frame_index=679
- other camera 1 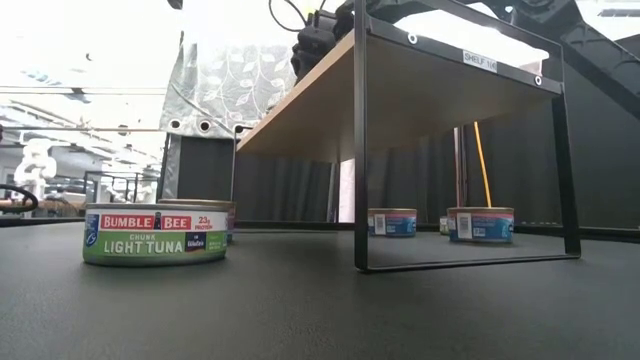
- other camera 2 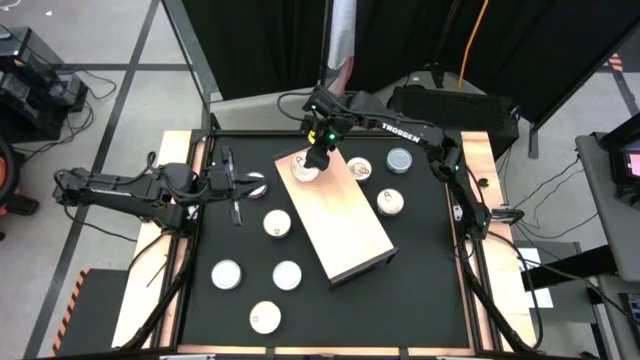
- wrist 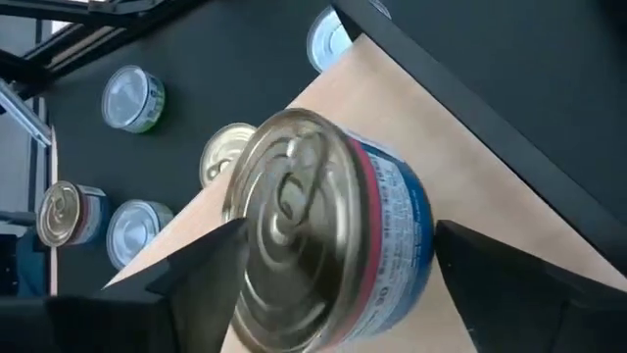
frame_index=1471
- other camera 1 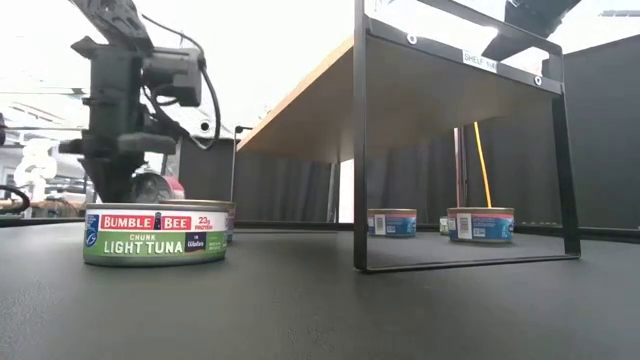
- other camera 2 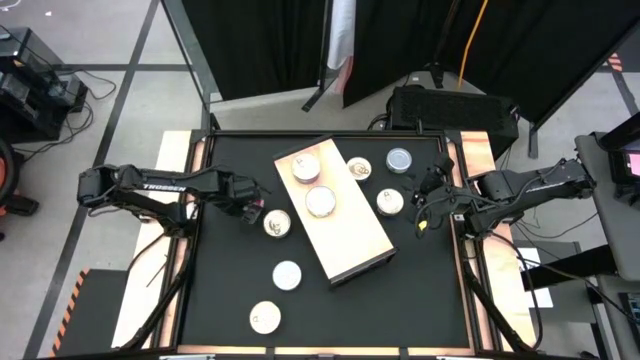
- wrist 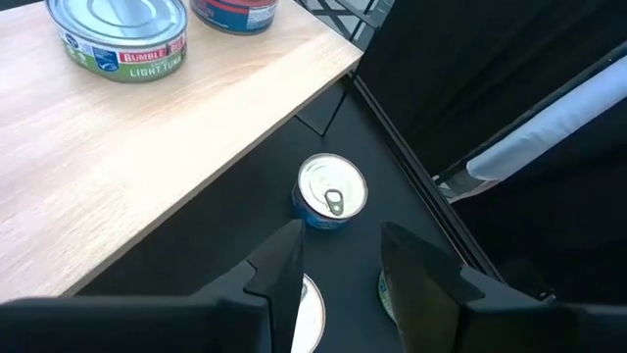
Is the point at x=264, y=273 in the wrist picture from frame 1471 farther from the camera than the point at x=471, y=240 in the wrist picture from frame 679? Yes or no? No.
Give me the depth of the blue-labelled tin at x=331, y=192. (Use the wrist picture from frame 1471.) 14.4 inches.
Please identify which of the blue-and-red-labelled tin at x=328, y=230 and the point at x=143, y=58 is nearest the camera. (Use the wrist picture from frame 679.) The blue-and-red-labelled tin at x=328, y=230.
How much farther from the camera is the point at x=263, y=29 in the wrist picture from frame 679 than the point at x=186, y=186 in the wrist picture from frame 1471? 7.2 inches.
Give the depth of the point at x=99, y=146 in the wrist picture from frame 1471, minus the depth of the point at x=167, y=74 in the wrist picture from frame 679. -9.4 inches.
